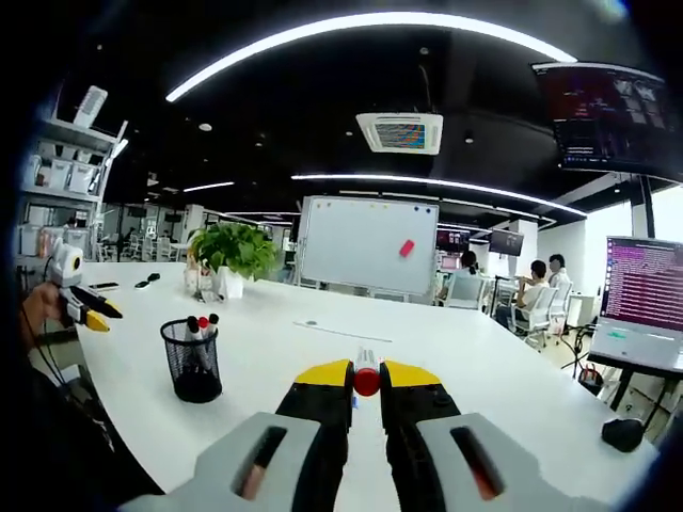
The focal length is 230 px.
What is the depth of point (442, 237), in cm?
332.6
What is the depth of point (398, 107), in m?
2.145
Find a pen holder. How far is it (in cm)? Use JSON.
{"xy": [193, 362], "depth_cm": 20.5}
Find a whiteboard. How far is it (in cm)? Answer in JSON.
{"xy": [354, 239], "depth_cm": 149.5}
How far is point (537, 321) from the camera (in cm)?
212.6
